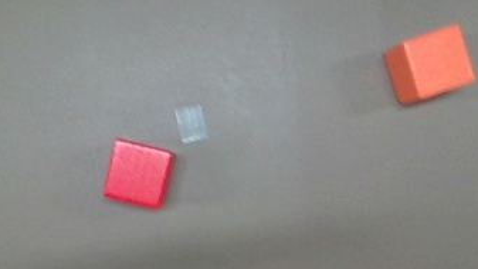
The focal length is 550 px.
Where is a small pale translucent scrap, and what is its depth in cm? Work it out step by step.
Pixel: (190, 122)
Opposite edges: (187, 107), (196, 141)
Size in pixels = sqrt((196 - 187)**2 + (141 - 107)**2) = 35 px
True size ~ 3.2 cm
Distance from the camera = focal length * true size / size in pixels = 550 * 3.2 / 35 = 50.3 cm
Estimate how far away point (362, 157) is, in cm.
50.3
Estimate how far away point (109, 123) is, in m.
0.496
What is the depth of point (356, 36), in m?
0.494
